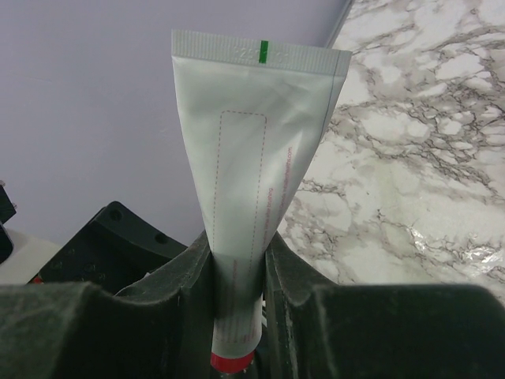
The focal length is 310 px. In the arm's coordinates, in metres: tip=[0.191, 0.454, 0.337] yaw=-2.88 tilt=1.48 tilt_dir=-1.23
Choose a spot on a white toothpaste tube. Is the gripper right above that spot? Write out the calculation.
White toothpaste tube: at (256, 100)
Where the gripper would land: (446, 321)
Offset right in the image ≈ 0.056 m, ignoring height (the point only appears left of the landing spot because of the viewpoint)
Offset up in the image ≈ 0.006 m
Image right, in the arm's axes = (cos(yaw), sin(yaw)) = (cos(-2.88), sin(-2.88)) = (-0.966, -0.259)
Image up, in the arm's axes = (-sin(yaw), cos(yaw)) = (0.259, -0.966)
Move = offset right · image right + offset up · image up = 0.056 · (-0.966, -0.259) + 0.006 · (0.259, -0.966) = (-0.053, -0.020) m
Goal = tip + move = (0.191, 0.454) + (-0.053, -0.020) = (0.138, 0.434) m
Length of the move = √((-0.053)² + (-0.020)²) = 0.057 m
Lined up (within 0.02 m)? 0.057 ≥ 0.02, so no
